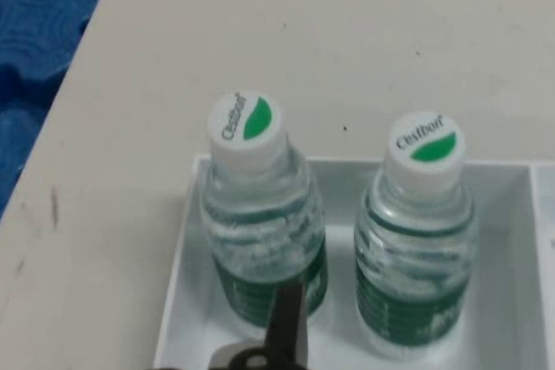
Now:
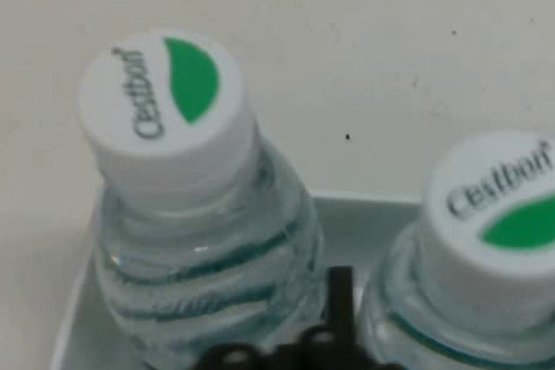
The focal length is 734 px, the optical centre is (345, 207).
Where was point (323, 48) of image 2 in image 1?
[325, 67]
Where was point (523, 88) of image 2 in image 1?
[466, 89]
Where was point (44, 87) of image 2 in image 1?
[135, 103]
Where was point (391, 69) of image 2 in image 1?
[373, 81]
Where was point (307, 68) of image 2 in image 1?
[314, 82]
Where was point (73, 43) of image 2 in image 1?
[151, 72]
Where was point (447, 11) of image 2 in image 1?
[412, 37]
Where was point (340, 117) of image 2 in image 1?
[338, 115]
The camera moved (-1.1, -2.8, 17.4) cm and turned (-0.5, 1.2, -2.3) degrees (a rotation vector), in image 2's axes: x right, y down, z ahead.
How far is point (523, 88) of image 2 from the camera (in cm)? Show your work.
Match in image 1: (466, 89)
Lens distortion: small
Corrected for the turn = (466, 89) rotated by (0.5, -1.2, 2.3) degrees = (455, 87)
Parallax in x = 455 − 523 = -68 px
Pixels from centre = 455 − 345 = 110 px
Depth = (focal length × move right − pixels from centre × move ahead) ÷ parallax = (734 × (-1.1) − 110 × 17.4) ÷ (-68) = (-807.4 − 1914) ÷ (-68) = -2721.4 ÷ (-68) = 40.0 cm
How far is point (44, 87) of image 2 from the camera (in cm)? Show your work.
Match in image 1: (135, 103)
Lens distortion: small
Corrected for the turn = (135, 103) rotated by (0.5, -1.2, 2.3) degrees = (122, 87)
Parallax in x = 122 − 44 = 78 px
Pixels from centre = 122 − 345 = -223 px
Depth = (focal length × move right − pixels from centre × move ahead) ÷ parallax = (734 × (-1.1) − (-223) × 17.4) ÷ 78 = (-807.4 − (-3880.2)) ÷ 78 = 3072.8 ÷ 78 = 39.4 cm
